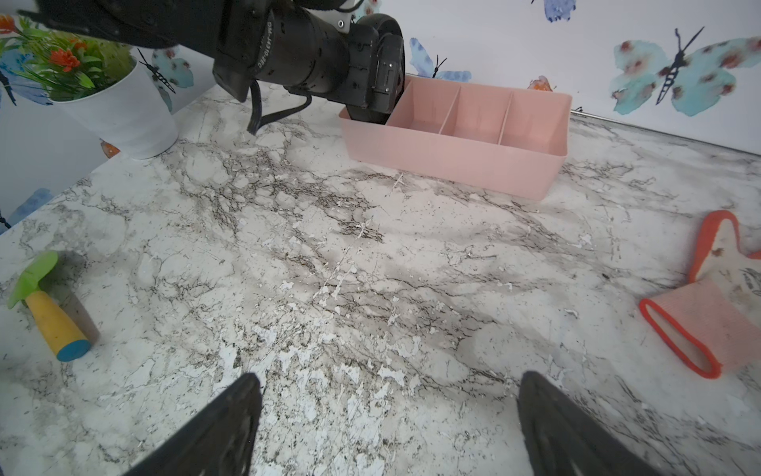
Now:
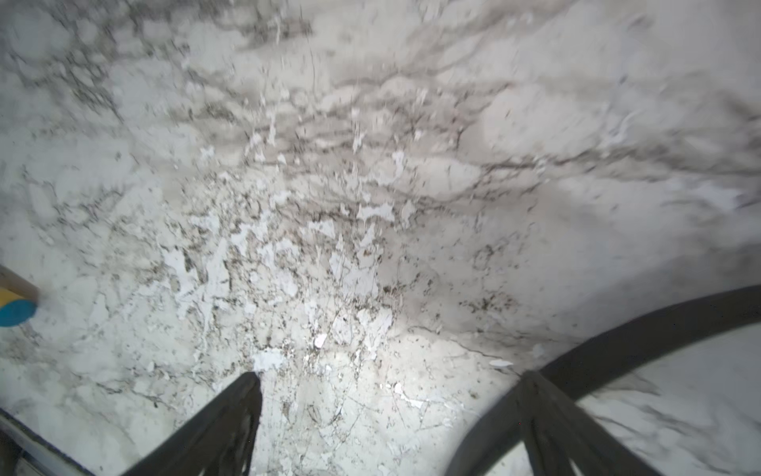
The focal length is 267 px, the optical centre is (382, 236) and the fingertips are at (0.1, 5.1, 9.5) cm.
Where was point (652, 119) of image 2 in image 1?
[578, 378]
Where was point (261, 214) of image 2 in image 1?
[309, 344]
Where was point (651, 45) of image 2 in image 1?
[577, 330]
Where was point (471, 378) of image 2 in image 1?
out of view
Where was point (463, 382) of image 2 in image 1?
out of view
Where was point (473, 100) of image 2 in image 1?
[471, 322]
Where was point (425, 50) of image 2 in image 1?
[447, 279]
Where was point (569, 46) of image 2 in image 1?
[531, 312]
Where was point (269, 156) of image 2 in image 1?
[329, 304]
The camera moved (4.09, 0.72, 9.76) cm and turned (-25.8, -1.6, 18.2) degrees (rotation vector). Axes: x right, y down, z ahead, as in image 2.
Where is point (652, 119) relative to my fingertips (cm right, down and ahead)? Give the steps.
In image 1: (578, 378)
Lens distortion: small, but non-square pixels can throw off triangulation
Estimated depth ≈ 15.0 cm
Right of the camera ≈ 15.3 cm
Down from the camera ≈ -6.2 cm
From the fingertips = (right, down, depth) - fingertips = (15.3, -6.2, 15.0) - (0.1, 5.1, 9.5) = (15.2, -11.3, 5.5) cm
Between the fingers? no
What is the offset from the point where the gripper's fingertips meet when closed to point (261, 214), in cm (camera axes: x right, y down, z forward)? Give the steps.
In image 1: (309, 344)
Lens distortion: small
Without the rotation = (309, 344) rotated by (25.8, 1.6, -18.2) degrees = (339, 234)
Disparity in x = 339 - 261 = 78 px
Pixels from centre = 339 - 382 = -43 px
Depth = (focal length × move right - pixels from centre × move ahead) / disparity = (267 × 4.09 - (-43) × 9.76) / 78 = (1092.03 - (-419.68)) / 78 = 1511.71 / 78 = 19.4 cm
Right of the camera = (x - centre x) × depth / focal length = (261 - 382) × 19.4 / 267 = -8.8 cm
Down from the camera = (y - centre y) × depth / focal length = (214 - 236) × 19.4 / 267 = -1.6 cm
From the fingertips = (right, down, depth) - fingertips = (-8.8, -1.6, 19.4) - (0.1, 5.1, 9.5) = (-8.9, -6.7, 9.9) cm
Between the fingers? no
